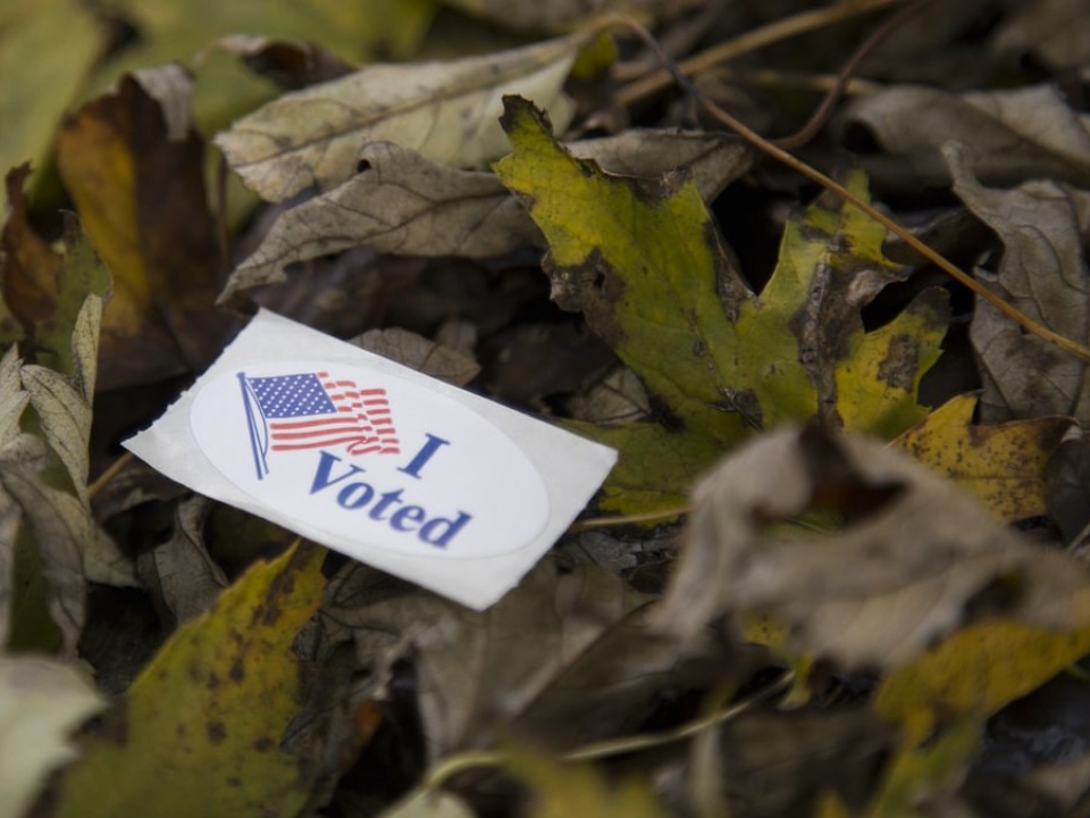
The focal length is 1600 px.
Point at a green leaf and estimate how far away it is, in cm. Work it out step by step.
Location: (713, 315)
Opposite edges: (495, 167), (916, 419)
Size in pixels = sqrt((916 - 495)**2 + (419 - 167)**2) = 491 px
Actual size ~ 6.5 cm
Depth = focal length * actual size / size in pixels = 1600 * 6.5 / 491 = 21.2 cm
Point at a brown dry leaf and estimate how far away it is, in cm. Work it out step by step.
Location: (462, 201)
Opposite edges: (232, 275), (746, 148)
Size in pixels = sqrt((746 - 232)**2 + (275 - 148)**2) = 529 px
Actual size ~ 7.8 cm
Depth = focal length * actual size / size in pixels = 1600 * 7.8 / 529 = 23.6 cm
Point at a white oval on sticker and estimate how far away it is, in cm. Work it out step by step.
Location: (369, 458)
Opposite edges: (195, 402), (548, 517)
Size in pixels = sqrt((548 - 195)**2 + (517 - 402)**2) = 371 px
Actual size ~ 4.7 cm
Depth = focal length * actual size / size in pixels = 1600 * 4.7 / 371 = 20.3 cm
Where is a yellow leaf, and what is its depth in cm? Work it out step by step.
Location: (396, 116)
Opposite edges: (226, 156), (589, 38)
Size in pixels = sqrt((589 - 226)**2 + (156 - 38)**2) = 382 px
Actual size ~ 5.9 cm
Depth = focal length * actual size / size in pixels = 1600 * 5.9 / 382 = 24.7 cm
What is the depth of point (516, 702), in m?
0.181
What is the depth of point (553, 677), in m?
0.181
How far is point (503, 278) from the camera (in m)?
0.248
